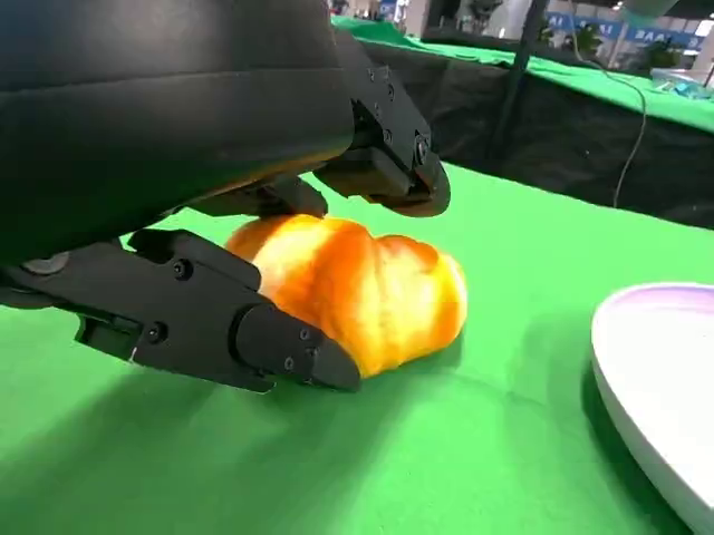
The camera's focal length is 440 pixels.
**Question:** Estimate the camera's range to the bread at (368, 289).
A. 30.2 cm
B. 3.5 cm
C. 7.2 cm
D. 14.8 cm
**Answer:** D.

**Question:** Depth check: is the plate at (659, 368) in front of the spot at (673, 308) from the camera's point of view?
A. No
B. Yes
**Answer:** B.

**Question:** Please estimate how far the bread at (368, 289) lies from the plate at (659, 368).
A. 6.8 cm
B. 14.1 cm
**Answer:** B.

